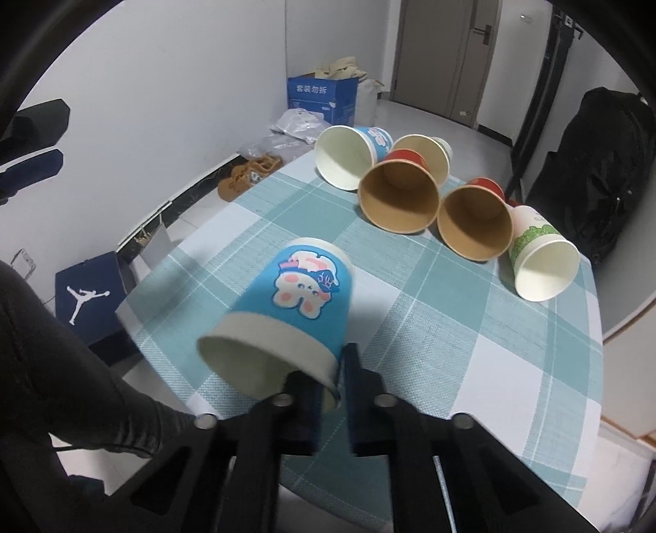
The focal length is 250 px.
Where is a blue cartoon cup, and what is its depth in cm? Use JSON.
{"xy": [287, 316], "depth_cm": 10.0}
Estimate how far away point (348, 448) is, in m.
0.119
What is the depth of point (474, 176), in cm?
112.0
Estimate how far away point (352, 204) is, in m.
0.240
